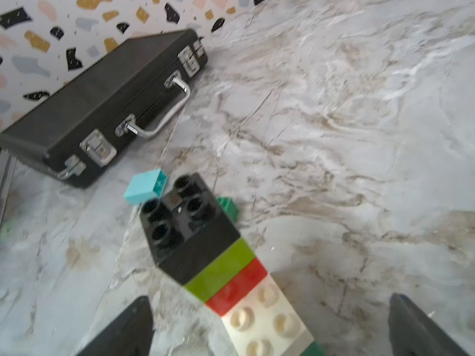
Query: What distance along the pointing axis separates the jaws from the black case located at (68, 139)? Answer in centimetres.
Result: 24.1
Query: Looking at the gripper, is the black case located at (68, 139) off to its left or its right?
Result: left
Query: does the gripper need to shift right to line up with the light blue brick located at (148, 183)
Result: no
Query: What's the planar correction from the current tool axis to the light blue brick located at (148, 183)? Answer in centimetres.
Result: 14.1 left, 7.3 down
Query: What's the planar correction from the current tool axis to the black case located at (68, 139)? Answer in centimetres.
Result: 25.3 left, 4.2 down
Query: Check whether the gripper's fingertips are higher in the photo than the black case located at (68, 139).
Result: no
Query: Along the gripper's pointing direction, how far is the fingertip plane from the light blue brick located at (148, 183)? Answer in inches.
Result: 7.6
